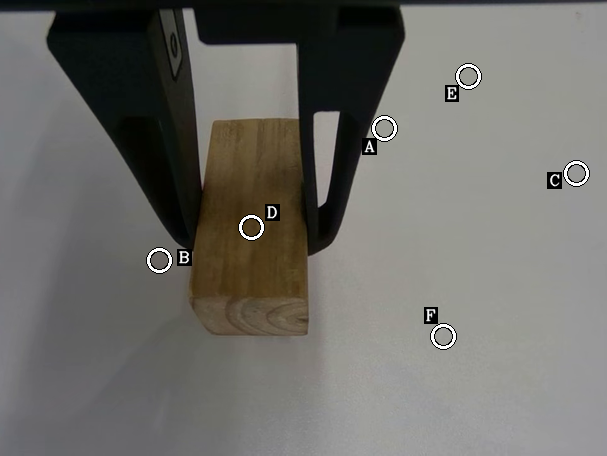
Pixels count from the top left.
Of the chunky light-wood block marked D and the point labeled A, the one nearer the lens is the chunky light-wood block marked D.
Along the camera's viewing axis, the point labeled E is 9.3 in out.
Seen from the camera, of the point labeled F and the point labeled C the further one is the point labeled C.
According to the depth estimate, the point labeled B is 5.4 in from the camera.
